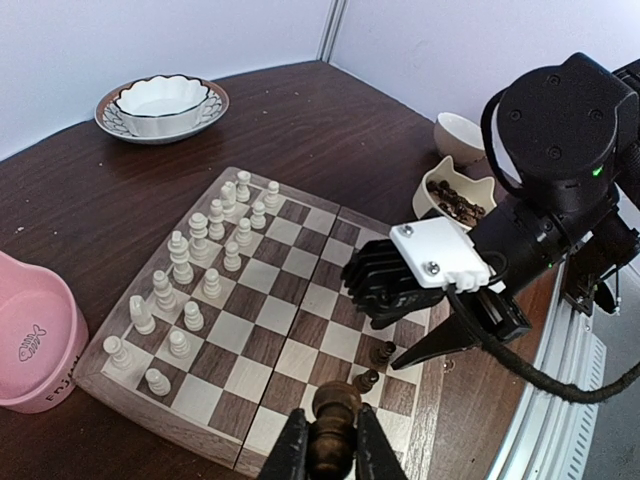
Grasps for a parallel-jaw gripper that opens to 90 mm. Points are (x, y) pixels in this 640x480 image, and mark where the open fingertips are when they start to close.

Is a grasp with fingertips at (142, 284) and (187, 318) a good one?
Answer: Yes

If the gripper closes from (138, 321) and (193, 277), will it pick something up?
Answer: No

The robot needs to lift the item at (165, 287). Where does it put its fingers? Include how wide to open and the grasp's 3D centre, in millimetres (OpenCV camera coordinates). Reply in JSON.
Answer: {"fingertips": [[145, 293], [189, 304]], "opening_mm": 39, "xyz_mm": [-130, 39, 246]}

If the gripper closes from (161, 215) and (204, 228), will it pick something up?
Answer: No

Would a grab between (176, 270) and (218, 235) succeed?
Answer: No

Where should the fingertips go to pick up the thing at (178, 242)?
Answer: [[158, 264], [203, 259]]

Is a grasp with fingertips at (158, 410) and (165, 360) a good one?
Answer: Yes

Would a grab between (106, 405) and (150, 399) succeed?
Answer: No

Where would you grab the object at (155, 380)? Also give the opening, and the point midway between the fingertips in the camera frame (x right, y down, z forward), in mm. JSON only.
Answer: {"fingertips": [[140, 399], [178, 372]], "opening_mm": 36, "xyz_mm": [-121, 97, 207]}

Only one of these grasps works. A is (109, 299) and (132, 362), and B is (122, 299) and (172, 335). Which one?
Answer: B

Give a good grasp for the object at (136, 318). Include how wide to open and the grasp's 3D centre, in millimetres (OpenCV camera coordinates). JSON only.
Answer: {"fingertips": [[134, 290], [156, 353]], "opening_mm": 60, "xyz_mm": [-143, 55, 231]}

